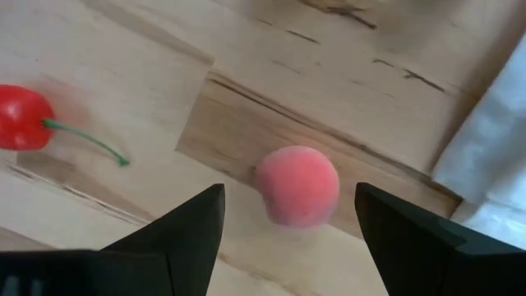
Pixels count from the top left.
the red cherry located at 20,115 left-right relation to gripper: left
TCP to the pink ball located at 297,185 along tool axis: 8 mm
